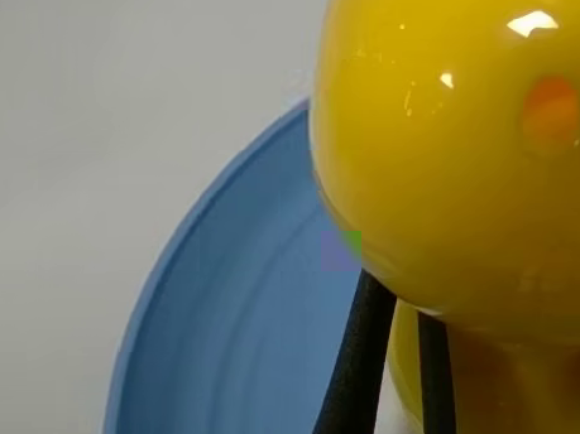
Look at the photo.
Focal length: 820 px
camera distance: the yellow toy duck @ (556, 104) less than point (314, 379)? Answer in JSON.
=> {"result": true}
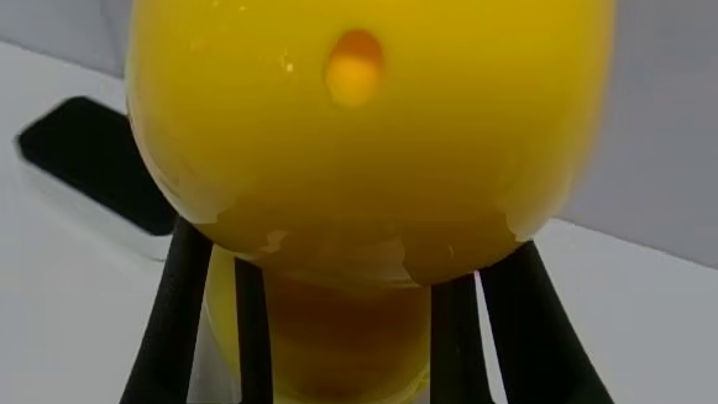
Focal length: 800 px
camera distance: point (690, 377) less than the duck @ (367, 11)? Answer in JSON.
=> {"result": false}
